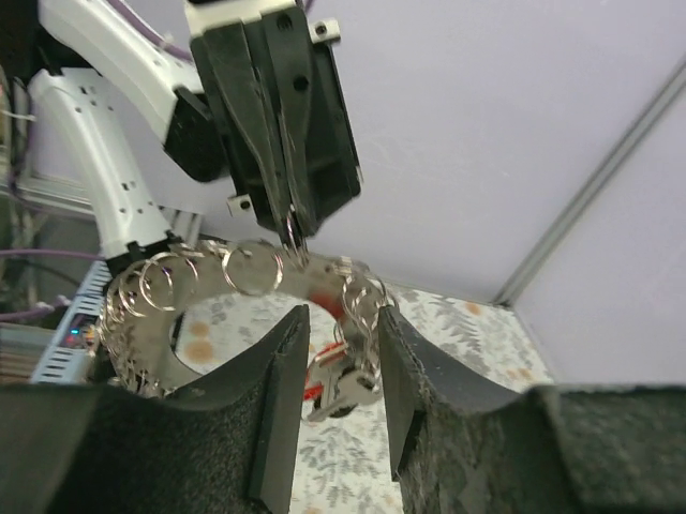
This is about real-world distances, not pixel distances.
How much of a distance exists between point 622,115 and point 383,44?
0.477 meters

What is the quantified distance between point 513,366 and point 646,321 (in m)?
0.236

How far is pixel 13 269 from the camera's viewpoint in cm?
56.3

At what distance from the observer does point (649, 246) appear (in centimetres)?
72.8

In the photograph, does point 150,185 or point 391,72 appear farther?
point 150,185

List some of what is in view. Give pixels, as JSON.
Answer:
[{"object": "keyring", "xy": [229, 268]}]

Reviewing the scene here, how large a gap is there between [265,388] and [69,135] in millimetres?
471

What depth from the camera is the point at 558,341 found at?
0.864 m

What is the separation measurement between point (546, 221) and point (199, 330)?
73.6 centimetres

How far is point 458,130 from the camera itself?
75.3 cm

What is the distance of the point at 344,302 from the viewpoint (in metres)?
0.169

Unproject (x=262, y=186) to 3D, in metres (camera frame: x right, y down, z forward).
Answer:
(-0.045, -0.040, 0.224)

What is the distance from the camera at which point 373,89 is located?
0.691 metres

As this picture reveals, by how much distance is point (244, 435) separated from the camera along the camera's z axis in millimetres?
57

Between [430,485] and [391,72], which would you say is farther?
[391,72]

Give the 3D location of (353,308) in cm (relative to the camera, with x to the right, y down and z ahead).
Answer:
(0.3, 1.9, 16.9)

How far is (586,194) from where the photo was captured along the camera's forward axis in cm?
85.2

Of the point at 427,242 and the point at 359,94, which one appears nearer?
the point at 359,94
